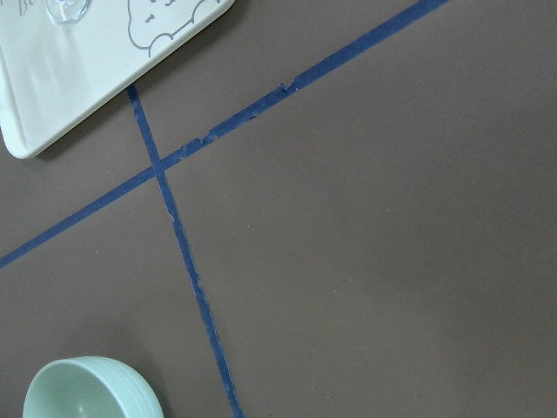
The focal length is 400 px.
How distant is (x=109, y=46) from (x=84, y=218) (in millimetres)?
159

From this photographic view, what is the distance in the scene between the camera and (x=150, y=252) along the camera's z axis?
0.346 meters

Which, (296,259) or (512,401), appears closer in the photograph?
(512,401)

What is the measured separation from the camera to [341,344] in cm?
27.2

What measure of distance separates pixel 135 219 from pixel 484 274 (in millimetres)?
274

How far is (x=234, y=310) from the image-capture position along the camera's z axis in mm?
309

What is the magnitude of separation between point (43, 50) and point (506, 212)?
43.5 centimetres

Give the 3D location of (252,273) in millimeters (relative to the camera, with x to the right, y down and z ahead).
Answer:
(-20, 49, 301)

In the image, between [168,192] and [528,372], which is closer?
[528,372]

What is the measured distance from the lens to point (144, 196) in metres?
0.348

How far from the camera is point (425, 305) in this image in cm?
24.7

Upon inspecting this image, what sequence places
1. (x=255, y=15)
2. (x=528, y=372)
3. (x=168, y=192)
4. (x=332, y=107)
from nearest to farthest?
1. (x=528, y=372)
2. (x=332, y=107)
3. (x=255, y=15)
4. (x=168, y=192)

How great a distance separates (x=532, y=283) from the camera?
222 millimetres

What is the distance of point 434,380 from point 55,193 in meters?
0.374

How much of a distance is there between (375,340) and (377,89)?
162 millimetres

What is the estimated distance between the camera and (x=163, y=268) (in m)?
0.340

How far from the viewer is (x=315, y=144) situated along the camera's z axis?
0.277 m

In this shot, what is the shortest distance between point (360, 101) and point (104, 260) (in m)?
0.269

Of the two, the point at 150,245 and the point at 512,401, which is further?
the point at 150,245

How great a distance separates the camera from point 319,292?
0.911ft

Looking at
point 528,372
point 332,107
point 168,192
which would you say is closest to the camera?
point 528,372

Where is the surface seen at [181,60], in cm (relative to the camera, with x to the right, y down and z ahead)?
(-8.0, -12.0, 32.7)

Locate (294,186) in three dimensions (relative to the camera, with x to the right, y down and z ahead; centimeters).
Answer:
(1.1, -1.5, 28.4)
